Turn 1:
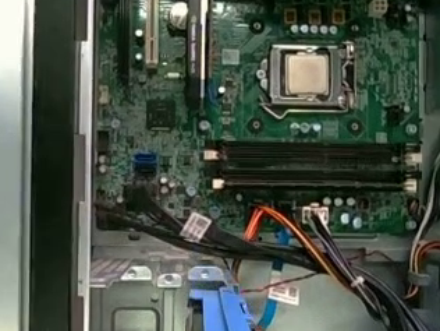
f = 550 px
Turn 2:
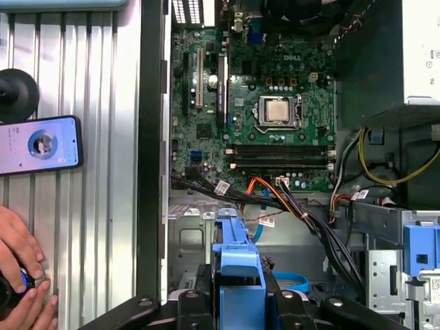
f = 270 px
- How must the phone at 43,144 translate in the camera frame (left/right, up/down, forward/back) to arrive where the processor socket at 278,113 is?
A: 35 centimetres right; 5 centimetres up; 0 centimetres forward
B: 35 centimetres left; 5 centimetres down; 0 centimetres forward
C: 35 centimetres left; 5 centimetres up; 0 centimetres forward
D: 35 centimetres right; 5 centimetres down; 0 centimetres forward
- A: 35 centimetres right; 5 centimetres up; 0 centimetres forward
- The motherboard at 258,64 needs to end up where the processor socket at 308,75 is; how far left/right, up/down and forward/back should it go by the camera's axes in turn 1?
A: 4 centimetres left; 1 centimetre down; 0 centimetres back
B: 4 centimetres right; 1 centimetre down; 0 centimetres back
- B: 4 centimetres right; 1 centimetre down; 0 centimetres back
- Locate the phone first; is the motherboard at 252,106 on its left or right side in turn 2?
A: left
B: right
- B: right
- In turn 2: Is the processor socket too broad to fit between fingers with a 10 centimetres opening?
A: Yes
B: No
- B: No
